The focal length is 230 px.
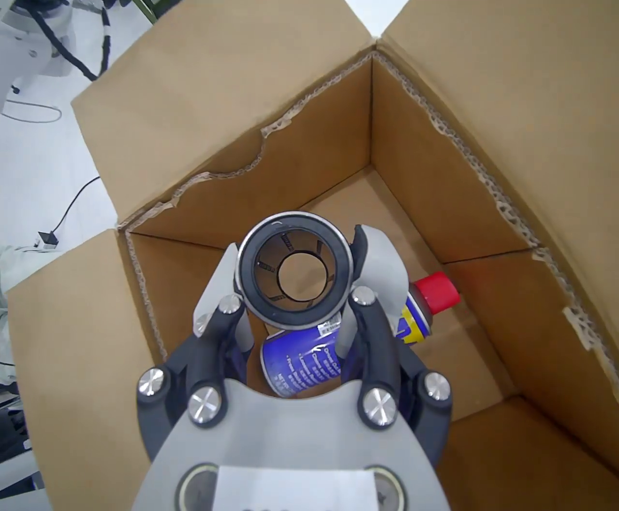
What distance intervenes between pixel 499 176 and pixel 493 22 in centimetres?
7.5

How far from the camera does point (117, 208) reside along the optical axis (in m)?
0.18

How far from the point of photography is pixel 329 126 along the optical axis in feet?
0.60

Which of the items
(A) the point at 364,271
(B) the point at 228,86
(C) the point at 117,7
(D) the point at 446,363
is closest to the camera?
(A) the point at 364,271

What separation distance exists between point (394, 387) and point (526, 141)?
0.12m

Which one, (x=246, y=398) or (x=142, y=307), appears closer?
(x=246, y=398)

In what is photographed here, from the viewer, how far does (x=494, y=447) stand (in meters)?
0.17

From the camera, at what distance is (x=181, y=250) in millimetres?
230

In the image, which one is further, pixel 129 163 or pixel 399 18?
pixel 129 163

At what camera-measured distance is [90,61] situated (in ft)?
4.78

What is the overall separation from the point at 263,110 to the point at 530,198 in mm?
158

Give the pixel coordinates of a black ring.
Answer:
(250, 280)

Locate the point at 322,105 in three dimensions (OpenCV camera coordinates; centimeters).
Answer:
(1.6, -9.9, 15.9)

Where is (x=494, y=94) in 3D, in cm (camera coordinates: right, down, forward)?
(9.4, -7.3, 10.1)

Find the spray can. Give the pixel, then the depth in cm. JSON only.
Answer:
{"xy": [299, 358], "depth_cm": 20.3}

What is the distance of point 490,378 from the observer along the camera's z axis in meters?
0.22

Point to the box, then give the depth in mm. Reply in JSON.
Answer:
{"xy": [319, 145], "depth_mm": 200}

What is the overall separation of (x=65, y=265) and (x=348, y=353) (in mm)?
223

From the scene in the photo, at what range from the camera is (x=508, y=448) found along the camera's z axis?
162mm

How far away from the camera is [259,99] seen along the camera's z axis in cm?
15.2
